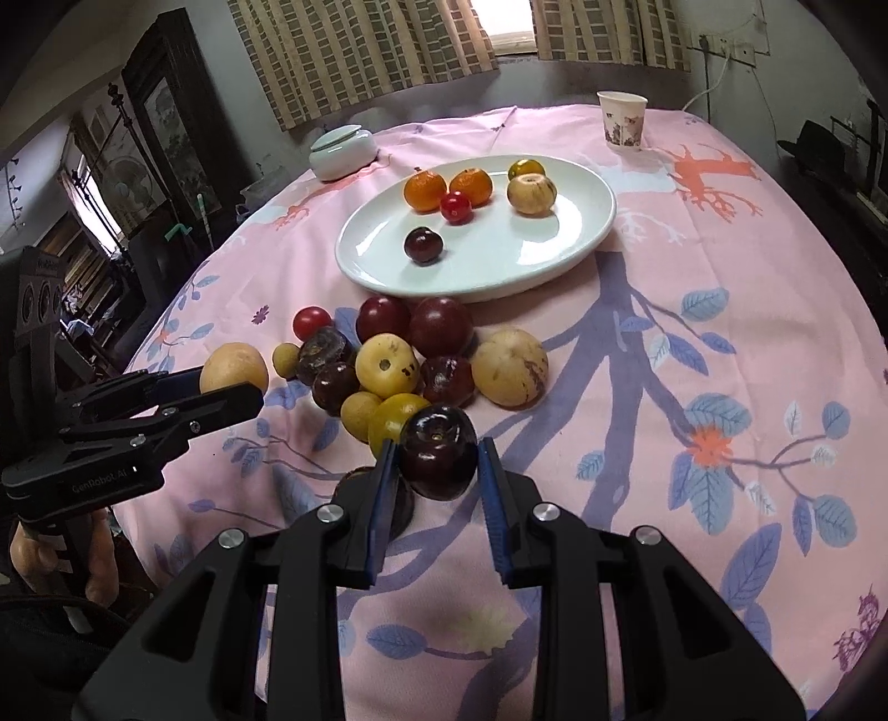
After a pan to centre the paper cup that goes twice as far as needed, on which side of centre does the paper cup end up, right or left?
Left.
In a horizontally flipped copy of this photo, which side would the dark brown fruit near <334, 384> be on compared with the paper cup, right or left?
Right.
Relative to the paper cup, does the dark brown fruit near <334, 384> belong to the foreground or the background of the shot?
The foreground.
